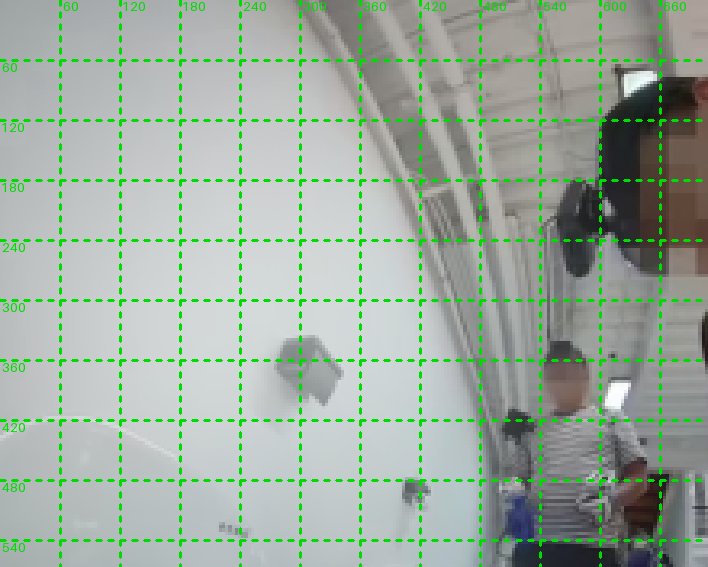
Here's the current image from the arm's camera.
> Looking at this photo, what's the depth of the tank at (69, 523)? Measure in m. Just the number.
0.18
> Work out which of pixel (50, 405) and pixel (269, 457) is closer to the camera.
pixel (50, 405)
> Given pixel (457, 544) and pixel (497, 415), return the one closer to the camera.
pixel (457, 544)
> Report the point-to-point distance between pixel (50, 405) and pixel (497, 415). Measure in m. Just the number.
3.66
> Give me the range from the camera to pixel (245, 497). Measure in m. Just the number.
0.66
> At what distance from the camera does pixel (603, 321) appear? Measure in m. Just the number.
2.53
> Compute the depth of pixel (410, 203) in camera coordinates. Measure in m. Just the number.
2.33
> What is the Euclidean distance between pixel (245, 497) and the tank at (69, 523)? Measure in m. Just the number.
0.56
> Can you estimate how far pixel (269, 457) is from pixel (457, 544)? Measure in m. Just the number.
1.81
